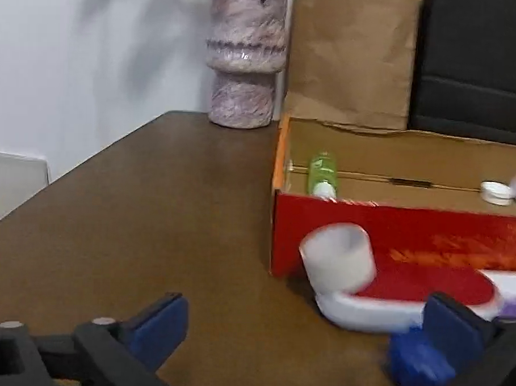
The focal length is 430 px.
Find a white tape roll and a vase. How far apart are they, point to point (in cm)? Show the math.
White tape roll: pixel (336, 254), depth ≈ 26.7 cm
Vase: pixel (248, 36), depth ≈ 61.4 cm
Gap across the image ≈ 29.9 cm
Depth gap = 61.4 − 26.7 = 34.7 cm
Distance = √(gap across the image² + depth gap²) = √(29.9² + 34.7²) = 45.8 cm
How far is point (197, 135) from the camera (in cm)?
63.4
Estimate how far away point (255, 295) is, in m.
0.296
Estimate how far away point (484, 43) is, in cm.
59.2
